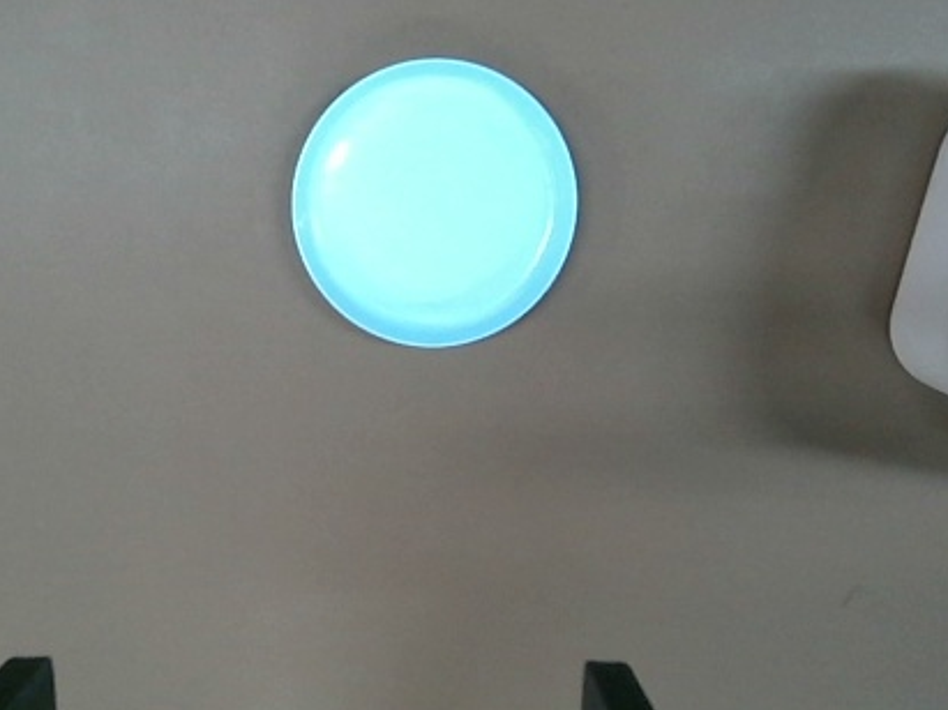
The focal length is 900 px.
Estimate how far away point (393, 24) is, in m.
0.578
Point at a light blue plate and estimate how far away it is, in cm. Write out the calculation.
Position in the image: (437, 178)
Edges: (434, 58), (434, 346)
Size in the image = 346 - 58 = 288 px
Actual size ≈ 18.6 cm
Depth = focal length · actual size / size in the image = 900 · 18.6 / 288 = 58.1 cm
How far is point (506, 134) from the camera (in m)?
0.580
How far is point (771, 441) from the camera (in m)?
0.623
